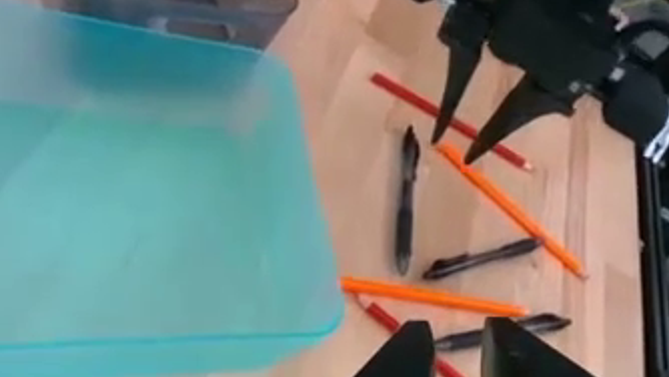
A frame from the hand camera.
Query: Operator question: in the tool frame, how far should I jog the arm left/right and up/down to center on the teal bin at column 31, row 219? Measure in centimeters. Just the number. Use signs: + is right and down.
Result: -20.0, 5.4
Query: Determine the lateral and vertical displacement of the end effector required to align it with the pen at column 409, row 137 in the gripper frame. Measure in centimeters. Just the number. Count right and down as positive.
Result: 0.7, 5.0
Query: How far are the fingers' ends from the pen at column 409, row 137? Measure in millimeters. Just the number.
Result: 429
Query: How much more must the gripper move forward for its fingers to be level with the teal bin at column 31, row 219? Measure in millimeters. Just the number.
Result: 228
